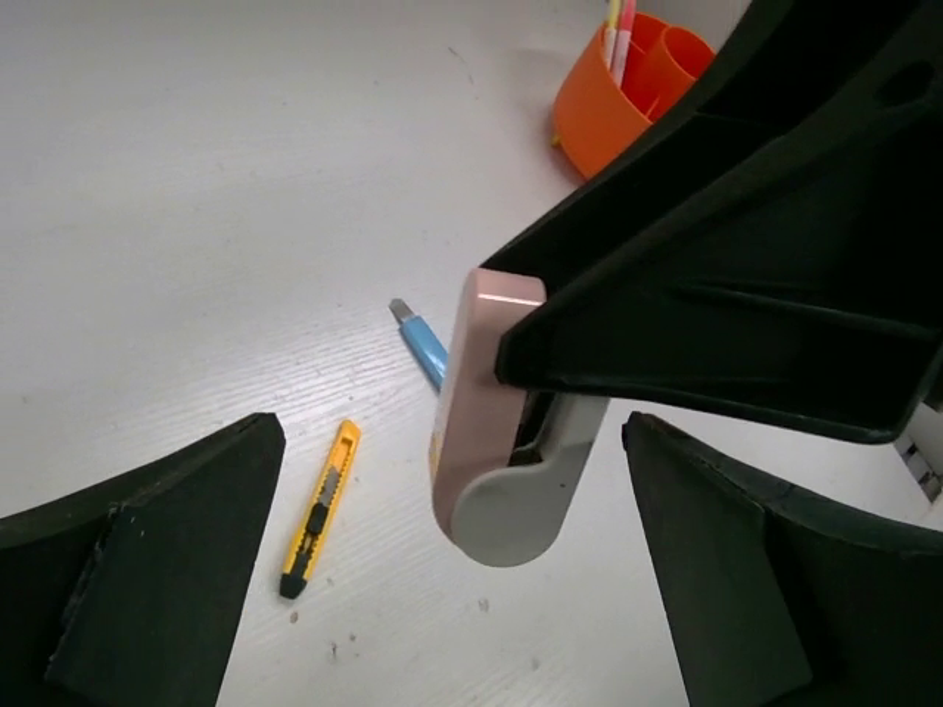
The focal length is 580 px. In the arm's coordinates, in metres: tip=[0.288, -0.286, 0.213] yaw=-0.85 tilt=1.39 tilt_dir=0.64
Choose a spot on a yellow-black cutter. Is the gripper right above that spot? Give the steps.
Yellow-black cutter: pixel (321, 508)
Spot straight below the gripper: (453, 424)
Offset right in the image ~ -0.001 m
Offset up in the image ~ 0.020 m, ignoring height (the point only appears below the landing spot because of the viewpoint)
Image right, in the arm's axes = (cos(yaw), sin(yaw)) = (cos(-0.85), sin(-0.85)) = (0.660, -0.751)
Image up, in the arm's axes = (-sin(yaw), cos(yaw)) = (0.751, 0.660)
Move = offset right * image right + offset up * image up = -0.001 * (0.660, -0.751) + 0.020 * (0.751, 0.660) = (0.014, 0.014) m
Target = tip + move = (0.288, -0.286) + (0.014, 0.014) = (0.302, -0.272) m
Distance to move = sqrt(0.014**2 + 0.014**2) = 0.01980 m
Lined up (within 0.02 m)? 0.01980 < 0.02, so yes
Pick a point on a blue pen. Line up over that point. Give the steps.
Blue pen: pixel (425, 349)
Spot straight below the gripper: (453, 424)
Offset right in the image ~ 0.053 m, ignoring height (the point only appears left of the landing spot because of the viewpoint)
Offset up in the image ~ 0.129 m
Image right, in the arm's axes = (cos(yaw), sin(yaw)) = (cos(-0.85), sin(-0.85)) = (0.660, -0.751)
Image up, in the arm's axes = (-sin(yaw), cos(yaw)) = (0.751, 0.660)
Move = offset right * image right + offset up * image up = 0.053 * (0.660, -0.751) + 0.129 * (0.751, 0.660) = (0.132, 0.045) m
Target = tip + move = (0.288, -0.286) + (0.132, 0.045) = (0.420, -0.241) m
Distance to move = sqrt(0.132**2 + 0.045**2) = 0.139 m
Lined up already (within 0.02 m)? 0.139 >= 0.02, so no
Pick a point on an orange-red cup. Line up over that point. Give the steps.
Orange-red cup: pixel (590, 111)
Spot straight below the gripper: (453, 424)
Offset right in the image ~ 0.165 m
Offset up in the image ~ 0.344 m
Image right, in the arm's axes = (cos(yaw), sin(yaw)) = (cos(-0.85), sin(-0.85)) = (0.660, -0.751)
Image up, in the arm's axes = (-sin(yaw), cos(yaw)) = (0.751, 0.660)
Move = offset right * image right + offset up * image up = 0.165 * (0.660, -0.751) + 0.344 * (0.751, 0.660) = (0.367, 0.103) m
Target = tip + move = (0.288, -0.286) + (0.367, 0.103) = (0.655, -0.183) m
Distance to move = sqrt(0.367**2 + 0.103**2) = 0.381 m
Lined up already (within 0.02 m)? 0.381 >= 0.02, so no
